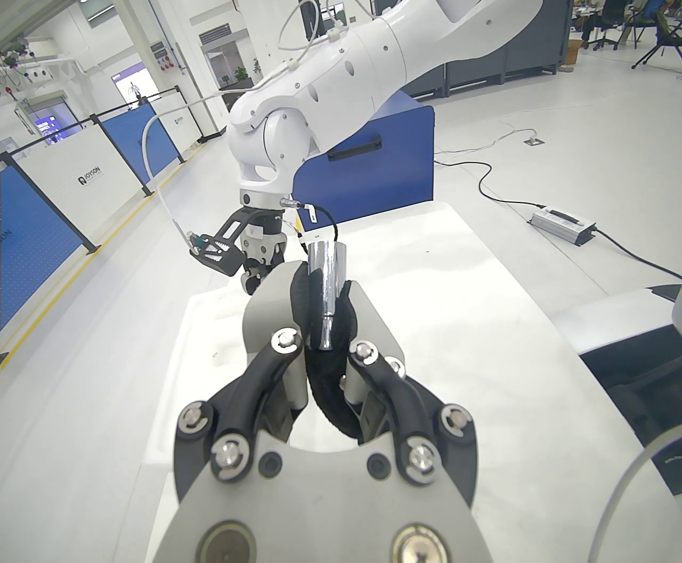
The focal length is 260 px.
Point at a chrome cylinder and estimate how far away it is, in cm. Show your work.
Location: (325, 257)
Endpoints: (327, 240), (327, 350)
Apparent size = 350 − 240 = 110 px
True size ≈ 5.4 cm
Distance = focal length × true size ÷ apparent size = 260 × 5.4 ÷ 110 = 12.8 cm
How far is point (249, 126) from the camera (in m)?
0.314
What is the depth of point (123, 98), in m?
4.634
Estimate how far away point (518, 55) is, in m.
3.239
